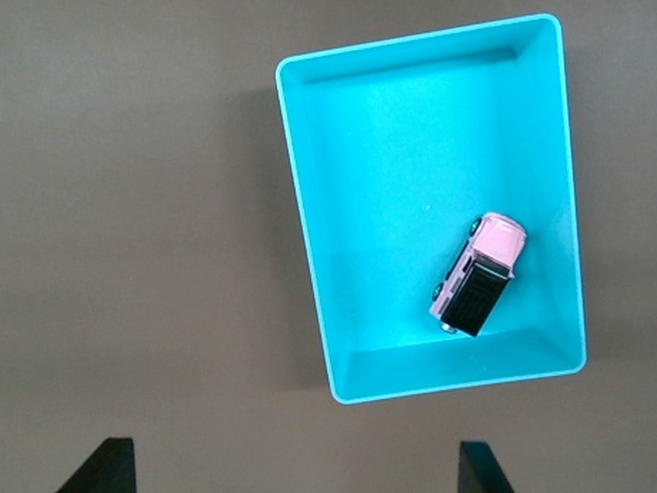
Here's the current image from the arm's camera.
From the camera's point of view, is the spot at pixel 143,6 more than 0.36 m away?
Options: No | Yes
Yes
From the camera's point of view, is the spot at pixel 262,479 more than 1.2 m away?
Options: Yes | No
No
From the camera's point of view, is the spot at pixel 12,77 more than 1 m away?
Options: Yes | No
No
From the camera's point of view, is the spot at pixel 454,400 more than 1 m away?
Options: No | Yes
No
From the camera's point of view, is the spot at pixel 346,273 more than 0.4 m away?
Options: No | Yes
Yes
From the camera's point of view, is the spot at pixel 159,256 more than 0.4 m away?
Options: Yes | No
Yes
Distance of the spot at pixel 594,420 from the lens?
Options: 0.886 m | 0.621 m
0.621 m
